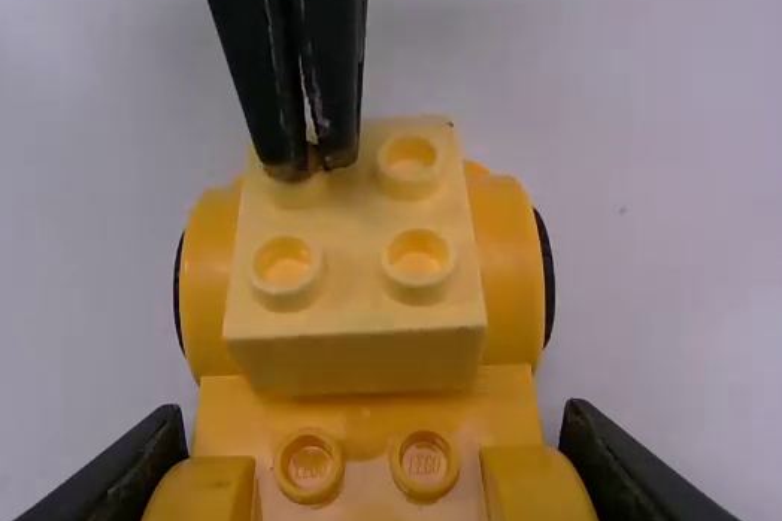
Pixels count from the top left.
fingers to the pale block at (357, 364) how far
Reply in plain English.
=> It's 2.4 cm.
